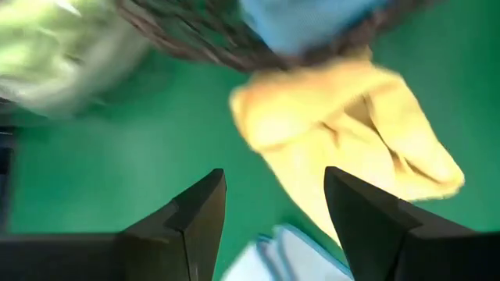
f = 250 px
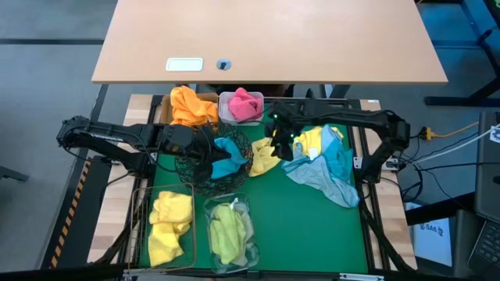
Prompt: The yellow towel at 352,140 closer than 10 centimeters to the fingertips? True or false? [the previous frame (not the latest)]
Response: false

